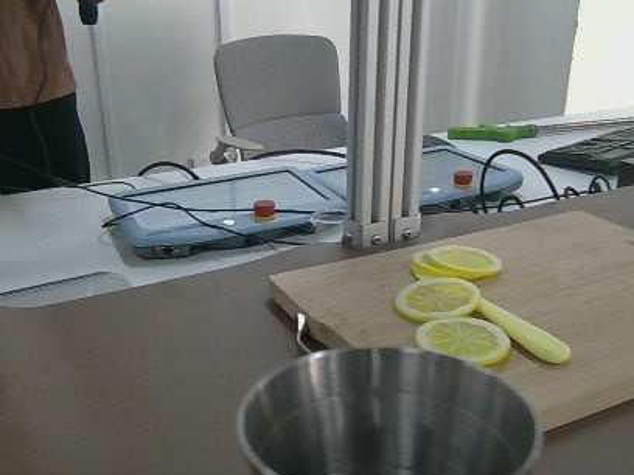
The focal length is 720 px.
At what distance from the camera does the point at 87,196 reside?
45.48 inches

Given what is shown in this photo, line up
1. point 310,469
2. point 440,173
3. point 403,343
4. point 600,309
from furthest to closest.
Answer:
1. point 440,173
2. point 600,309
3. point 403,343
4. point 310,469

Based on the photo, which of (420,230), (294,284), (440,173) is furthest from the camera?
(440,173)

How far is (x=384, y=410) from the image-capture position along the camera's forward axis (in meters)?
0.20

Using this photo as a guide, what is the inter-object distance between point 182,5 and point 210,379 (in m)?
2.17

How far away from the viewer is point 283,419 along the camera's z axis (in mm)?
188

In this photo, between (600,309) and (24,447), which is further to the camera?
(600,309)

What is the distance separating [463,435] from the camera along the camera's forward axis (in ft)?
0.62

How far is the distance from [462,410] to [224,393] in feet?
0.89

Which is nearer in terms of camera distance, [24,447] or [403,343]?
[24,447]

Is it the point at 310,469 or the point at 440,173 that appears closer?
the point at 310,469

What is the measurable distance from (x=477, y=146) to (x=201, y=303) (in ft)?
3.22

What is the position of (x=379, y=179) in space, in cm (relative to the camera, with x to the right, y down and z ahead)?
(5.5, -5.1, 63.0)

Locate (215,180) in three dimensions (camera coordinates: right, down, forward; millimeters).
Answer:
(-156, -87, 1118)

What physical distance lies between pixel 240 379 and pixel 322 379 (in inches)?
10.62

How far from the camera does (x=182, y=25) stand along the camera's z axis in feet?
8.00

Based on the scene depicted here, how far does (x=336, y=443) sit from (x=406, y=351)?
0.104ft

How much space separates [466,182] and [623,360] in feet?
2.11

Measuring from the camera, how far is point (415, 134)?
0.63 meters

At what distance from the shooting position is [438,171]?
114.6 centimetres

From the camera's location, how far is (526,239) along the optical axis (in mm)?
630

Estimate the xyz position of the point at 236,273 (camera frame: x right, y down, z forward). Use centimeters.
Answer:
(-6.7, 3.1, 60.9)

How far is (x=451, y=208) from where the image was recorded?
104.7 centimetres
